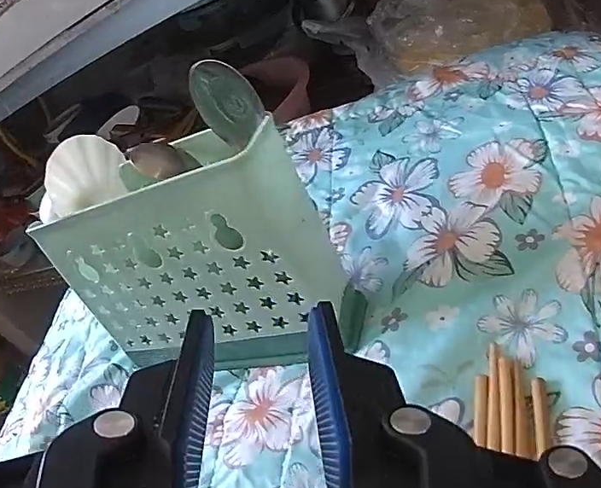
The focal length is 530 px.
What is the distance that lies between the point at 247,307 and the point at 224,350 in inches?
1.93

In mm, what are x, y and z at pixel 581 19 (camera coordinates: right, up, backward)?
(343, 257, -521)

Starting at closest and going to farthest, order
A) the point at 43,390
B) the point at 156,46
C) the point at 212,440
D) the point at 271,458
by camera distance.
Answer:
the point at 271,458 < the point at 212,440 < the point at 43,390 < the point at 156,46

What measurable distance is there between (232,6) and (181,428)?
87.9cm

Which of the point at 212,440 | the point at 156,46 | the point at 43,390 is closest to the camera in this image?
the point at 212,440

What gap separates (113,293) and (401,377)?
0.197 meters

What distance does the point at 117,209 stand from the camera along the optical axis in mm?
289

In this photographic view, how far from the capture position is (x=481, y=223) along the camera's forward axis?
0.322 m

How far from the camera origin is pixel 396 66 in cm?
60.8

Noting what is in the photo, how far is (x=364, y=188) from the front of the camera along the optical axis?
409 millimetres

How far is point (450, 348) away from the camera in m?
0.277

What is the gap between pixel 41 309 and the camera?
1.181 m

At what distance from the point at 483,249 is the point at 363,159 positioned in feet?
0.523

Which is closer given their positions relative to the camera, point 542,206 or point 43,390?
point 542,206

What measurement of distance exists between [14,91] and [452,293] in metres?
0.554

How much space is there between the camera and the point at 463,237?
32.2 cm

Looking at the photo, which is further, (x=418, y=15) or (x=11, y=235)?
(x=11, y=235)

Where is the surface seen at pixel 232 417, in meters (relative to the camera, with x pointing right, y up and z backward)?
(-0.042, -0.112, -0.321)

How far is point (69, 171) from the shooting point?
35.5cm

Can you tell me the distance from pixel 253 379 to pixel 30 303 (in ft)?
3.390

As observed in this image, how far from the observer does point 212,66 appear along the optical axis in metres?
0.269

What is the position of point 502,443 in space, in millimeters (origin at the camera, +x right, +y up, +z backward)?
(97, -96, -226)

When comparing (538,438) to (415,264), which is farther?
(415,264)
